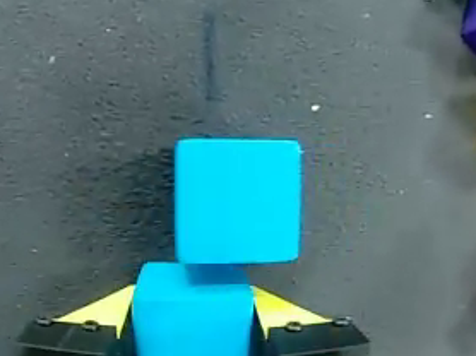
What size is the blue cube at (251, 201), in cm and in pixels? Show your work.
True size ~ 3.0 cm
Edges: (175, 201), (300, 201)
Apparent size = 300 - 175 = 125 px
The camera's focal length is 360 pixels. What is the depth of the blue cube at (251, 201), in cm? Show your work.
Distance = focal length * true size / apparent size = 360 * 3.0 / 125 = 8.6 cm
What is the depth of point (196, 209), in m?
0.082
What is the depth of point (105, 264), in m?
0.109
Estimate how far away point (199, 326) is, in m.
0.082
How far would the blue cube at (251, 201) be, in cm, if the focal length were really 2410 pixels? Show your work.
Distance = focal length * true size / apparent size = 2410 * 3.0 / 125 = 57.8 cm
